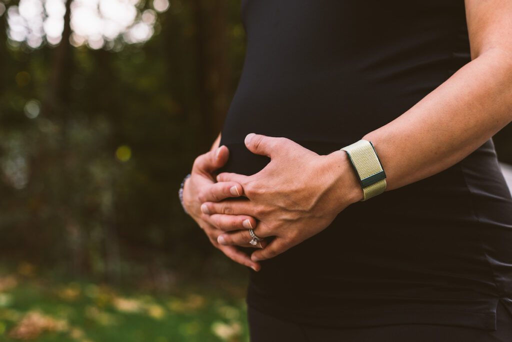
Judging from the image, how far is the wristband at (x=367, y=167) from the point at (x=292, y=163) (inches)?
3.0
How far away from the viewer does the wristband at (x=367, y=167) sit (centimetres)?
66.2
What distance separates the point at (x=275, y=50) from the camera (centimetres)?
80.8
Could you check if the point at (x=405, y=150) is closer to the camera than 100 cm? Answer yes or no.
yes
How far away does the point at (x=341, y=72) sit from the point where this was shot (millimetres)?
750
